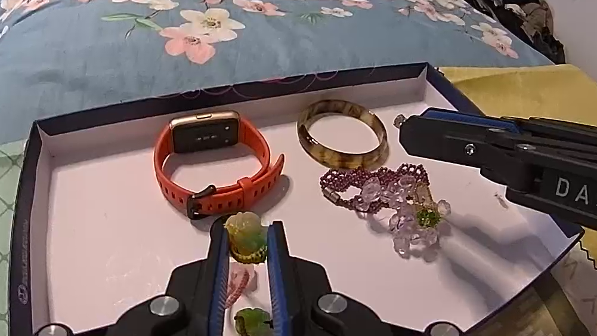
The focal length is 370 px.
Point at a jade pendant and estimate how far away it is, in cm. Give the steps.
Position in the image: (246, 234)
Endpoints: (243, 212), (251, 264)
Apparent span = √((251 - 243)² + (264 - 212)²) = 53 px
Physical span ≈ 1.9 cm
Distance from the camera = focal length · physical span / apparent span = 370 · 1.9 / 53 = 13.3 cm
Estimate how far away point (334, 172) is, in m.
0.219
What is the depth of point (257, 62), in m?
0.448
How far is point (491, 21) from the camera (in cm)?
70.4
